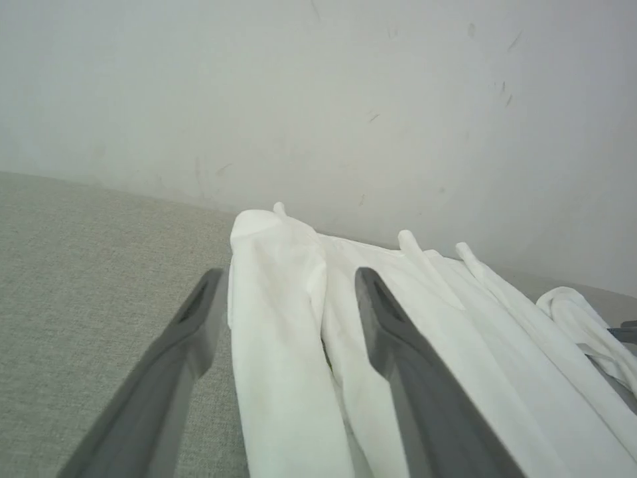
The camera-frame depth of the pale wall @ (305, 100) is 449mm.
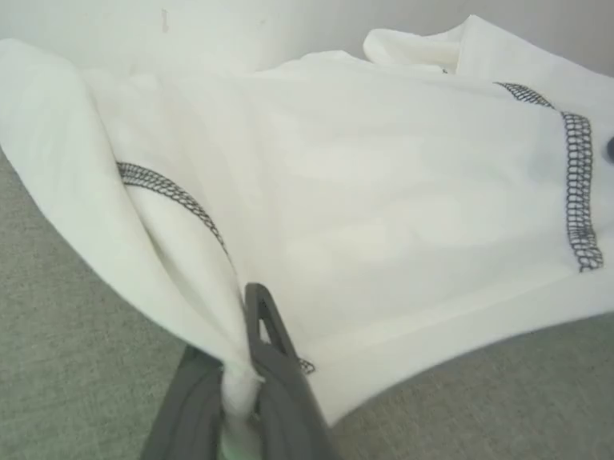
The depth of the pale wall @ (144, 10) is 352mm.
